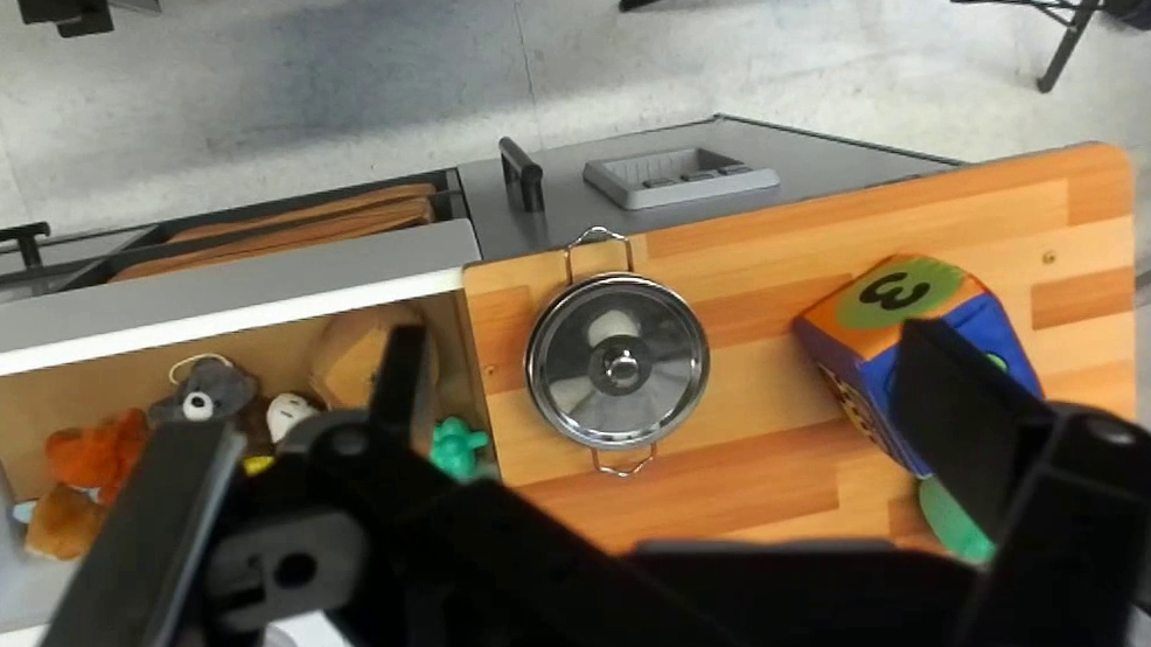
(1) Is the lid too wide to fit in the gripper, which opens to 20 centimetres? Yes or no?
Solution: No.
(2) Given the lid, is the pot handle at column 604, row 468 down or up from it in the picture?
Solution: Down.
